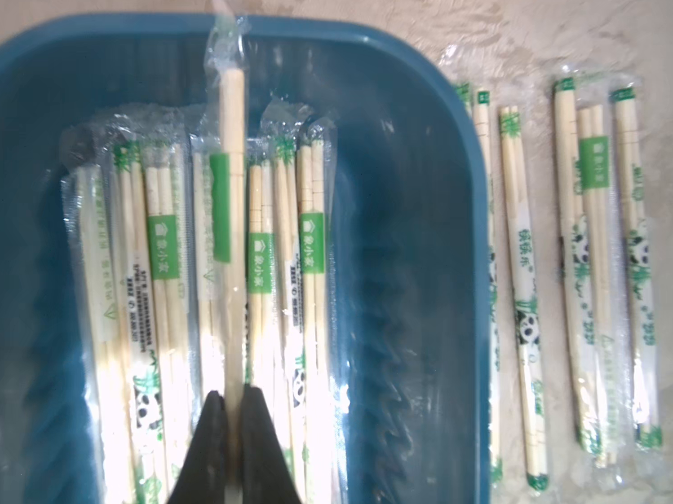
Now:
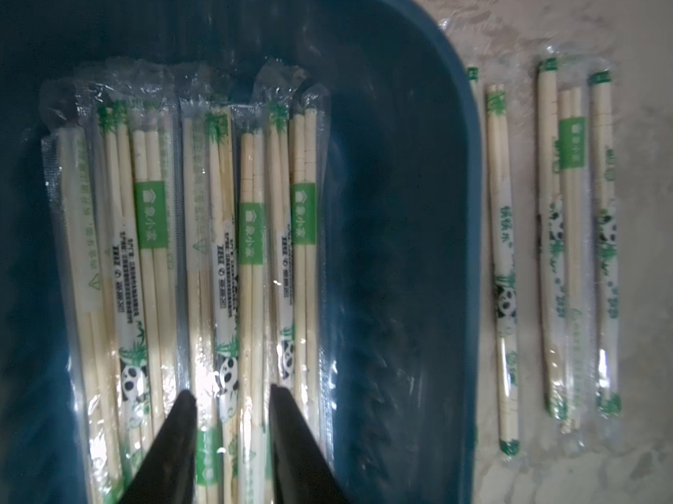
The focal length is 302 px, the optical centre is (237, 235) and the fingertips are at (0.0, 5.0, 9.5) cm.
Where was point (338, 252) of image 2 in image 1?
[349, 279]
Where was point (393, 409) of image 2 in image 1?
[408, 443]
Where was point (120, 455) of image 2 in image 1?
[134, 480]
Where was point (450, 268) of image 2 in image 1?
[460, 300]
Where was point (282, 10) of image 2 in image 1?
[286, 58]
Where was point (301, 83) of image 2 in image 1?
[307, 117]
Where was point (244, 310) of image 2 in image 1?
[254, 338]
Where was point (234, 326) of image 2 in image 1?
[245, 354]
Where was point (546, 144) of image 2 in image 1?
[566, 164]
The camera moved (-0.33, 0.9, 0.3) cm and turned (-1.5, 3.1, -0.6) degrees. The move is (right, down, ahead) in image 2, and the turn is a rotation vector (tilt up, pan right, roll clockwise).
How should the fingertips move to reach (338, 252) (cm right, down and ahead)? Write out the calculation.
Match in image 1: (349, 279)
Lens distortion: small
Without the rotation = (349, 279) rotated by (1.5, -3.1, 0.6) degrees = (330, 271)
Disparity in y = 271 - 252 = 19 px
Pixels from centre = 271 - 235 = 36 px
Depth = (focal length * move down - pixels from centre * move ahead) / disparity = (302 * 0.9 - 36 * 0.3) / 19 = (271.8 - 10.8) / 19 = 261 / 19 = 13.7 cm
Right of the camera = (x - centre x) * depth / focal length = (338 - 237) * 13.7 / 302 = 4.6 cm
Down from the camera = (y - centre y) * depth / focal length = (252 - 235) * 13.7 / 302 = 0.8 cm
From the fingertips = (right, down, depth) - fingertips = (4.6, 0.8, 13.7) - (0.0, 5.0, 9.5) = (4.6, -4.2, 4.2) cm
Is that point where the fingertips would close? no
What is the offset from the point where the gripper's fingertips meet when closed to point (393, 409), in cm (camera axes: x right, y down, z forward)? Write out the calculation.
Match in image 1: (408, 443)
Lens distortion: small, but non-square pixels can throw off triangulation
Depth by eye ~ 13.4 cm
Right of the camera ~ 6.9 cm
Down from the camera ~ 7.3 cm
From the fingertips = (right, down, depth) - fingertips = (6.9, 7.3, 13.4) - (0.0, 5.0, 9.5) = (6.9, 2.3, 3.9) cm
Is that point where the fingertips would close? no
